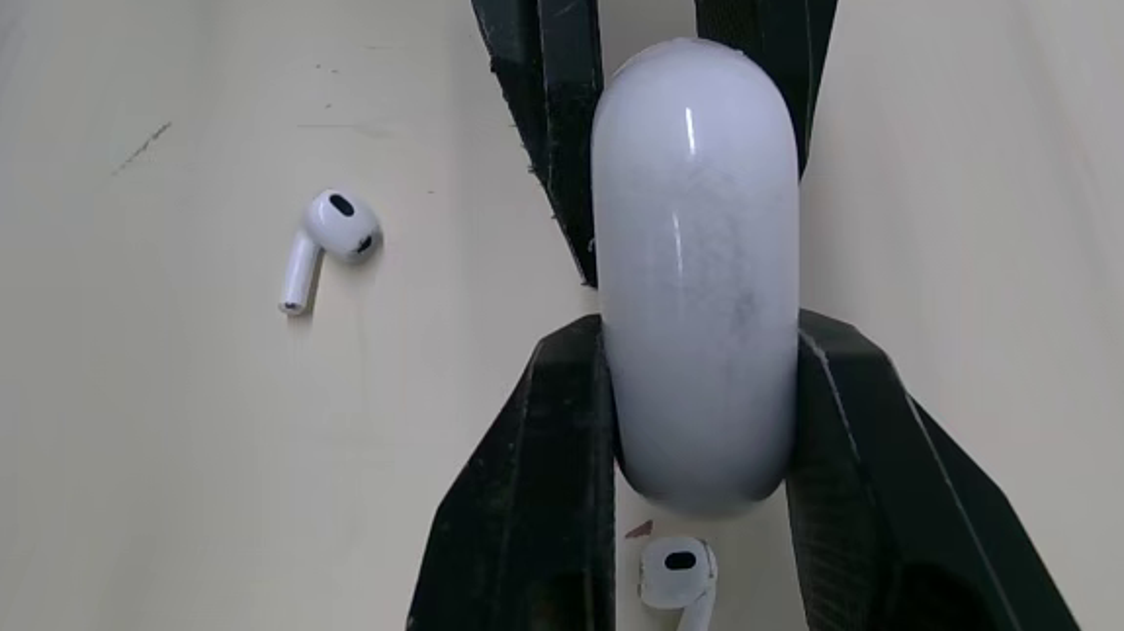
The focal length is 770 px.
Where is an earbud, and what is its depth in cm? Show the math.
Position in the image: (341, 225)
Endpoints: (283, 285), (365, 204)
Apparent size = √((365 - 283)² + (285 - 204)²) = 115 px
True size ≈ 2.6 cm
Depth = focal length × true size / apparent size = 770 × 2.6 / 115 = 17.4 cm
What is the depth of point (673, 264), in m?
0.075
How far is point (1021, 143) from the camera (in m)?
0.208
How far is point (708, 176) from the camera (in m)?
0.075
